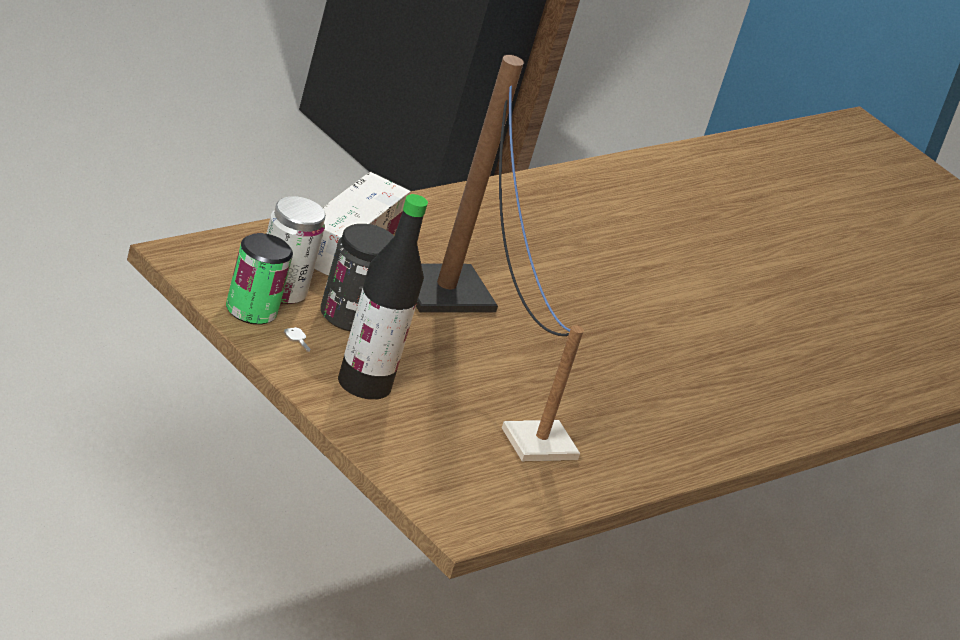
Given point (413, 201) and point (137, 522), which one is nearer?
point (413, 201)

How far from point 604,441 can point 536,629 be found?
69.4 cm

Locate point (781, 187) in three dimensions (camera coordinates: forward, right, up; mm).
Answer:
(4756, 502, 220)

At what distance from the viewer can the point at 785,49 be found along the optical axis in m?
5.337

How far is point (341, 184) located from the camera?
18.434ft

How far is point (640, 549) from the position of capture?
4.845m

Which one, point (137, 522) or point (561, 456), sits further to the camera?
point (137, 522)

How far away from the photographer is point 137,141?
18.226ft

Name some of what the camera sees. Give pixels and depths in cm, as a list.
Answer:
- can (259, 278): 395.5 cm
- jar (302, 239): 400.1 cm

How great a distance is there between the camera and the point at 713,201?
15.268ft

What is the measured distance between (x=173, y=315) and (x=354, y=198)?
37.05 inches

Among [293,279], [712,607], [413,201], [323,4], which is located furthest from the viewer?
[323,4]

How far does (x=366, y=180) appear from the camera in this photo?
14.038 feet

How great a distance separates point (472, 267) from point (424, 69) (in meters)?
1.312

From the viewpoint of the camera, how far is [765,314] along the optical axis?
4.390 m

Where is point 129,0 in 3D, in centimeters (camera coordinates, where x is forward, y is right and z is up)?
(603.8, -74.0, 67.5)

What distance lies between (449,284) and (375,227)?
191 millimetres

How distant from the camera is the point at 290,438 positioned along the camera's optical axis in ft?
15.927
